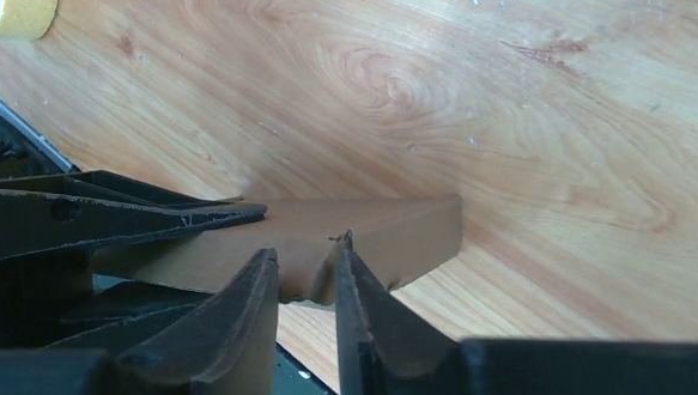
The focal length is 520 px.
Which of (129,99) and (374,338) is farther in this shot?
(129,99)

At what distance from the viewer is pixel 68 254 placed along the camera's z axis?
19.7 centimetres

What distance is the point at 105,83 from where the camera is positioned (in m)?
0.346

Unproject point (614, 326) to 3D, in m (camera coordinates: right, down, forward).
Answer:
(0.097, 0.047, 0.197)

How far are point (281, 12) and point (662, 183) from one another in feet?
0.581

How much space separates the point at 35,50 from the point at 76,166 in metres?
0.100

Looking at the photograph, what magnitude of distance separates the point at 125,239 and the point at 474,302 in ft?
0.476

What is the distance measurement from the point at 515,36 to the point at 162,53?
0.211 meters

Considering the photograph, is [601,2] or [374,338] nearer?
[374,338]

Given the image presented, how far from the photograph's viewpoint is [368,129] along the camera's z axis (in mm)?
237

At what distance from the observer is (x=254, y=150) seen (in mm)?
280

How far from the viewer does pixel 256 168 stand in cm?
28.2

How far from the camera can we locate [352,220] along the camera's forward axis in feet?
0.605

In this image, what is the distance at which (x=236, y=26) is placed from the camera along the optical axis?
26.8cm

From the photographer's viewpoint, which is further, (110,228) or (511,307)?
(511,307)

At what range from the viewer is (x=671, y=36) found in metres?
0.169

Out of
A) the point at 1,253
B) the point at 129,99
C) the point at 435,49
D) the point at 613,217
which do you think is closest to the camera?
the point at 1,253

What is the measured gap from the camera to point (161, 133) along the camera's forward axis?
1.061 ft

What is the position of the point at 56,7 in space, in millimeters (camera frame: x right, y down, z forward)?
(-216, -141, 361)

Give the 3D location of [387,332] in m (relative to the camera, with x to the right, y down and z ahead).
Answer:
(0.006, 0.022, 0.085)

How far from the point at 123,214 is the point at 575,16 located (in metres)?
0.169

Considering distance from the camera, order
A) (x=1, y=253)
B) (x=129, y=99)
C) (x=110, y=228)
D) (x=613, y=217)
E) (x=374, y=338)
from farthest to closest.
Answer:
(x=129, y=99), (x=613, y=217), (x=110, y=228), (x=1, y=253), (x=374, y=338)

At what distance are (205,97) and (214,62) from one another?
0.86 inches
